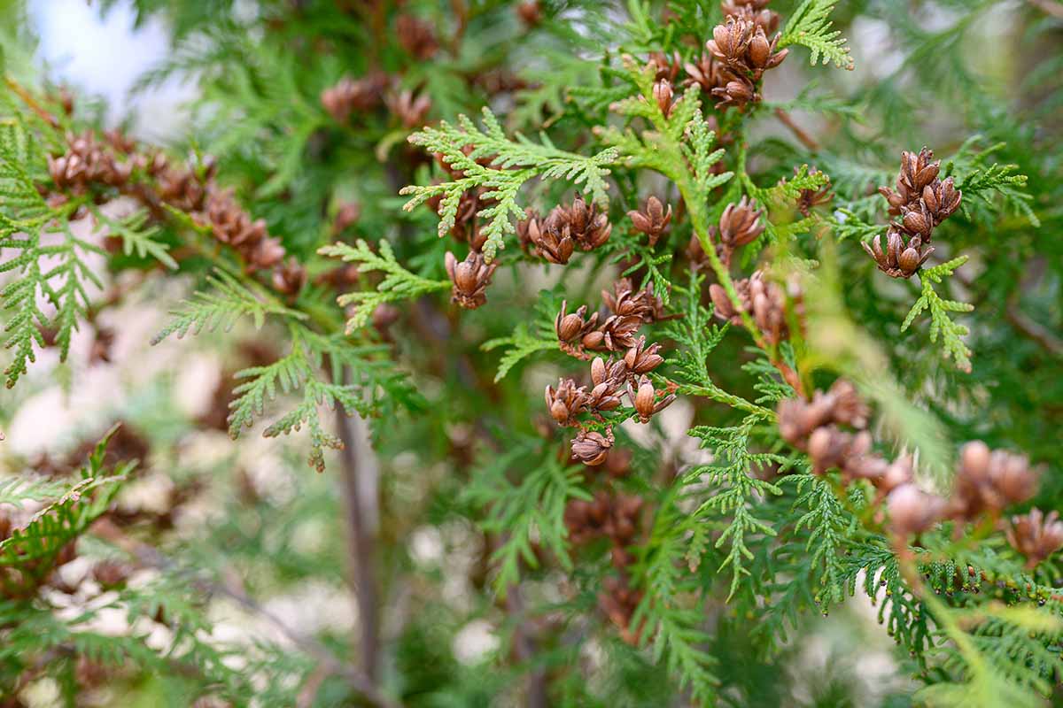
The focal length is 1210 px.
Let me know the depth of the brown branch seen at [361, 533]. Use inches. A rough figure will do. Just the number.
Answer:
17
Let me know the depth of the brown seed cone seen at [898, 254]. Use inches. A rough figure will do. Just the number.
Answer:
11
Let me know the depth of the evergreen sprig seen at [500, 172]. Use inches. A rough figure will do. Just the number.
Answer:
11
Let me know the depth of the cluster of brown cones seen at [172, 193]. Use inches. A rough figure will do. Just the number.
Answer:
13
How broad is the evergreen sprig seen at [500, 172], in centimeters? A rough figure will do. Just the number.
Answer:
3
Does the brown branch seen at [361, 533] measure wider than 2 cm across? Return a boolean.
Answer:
False
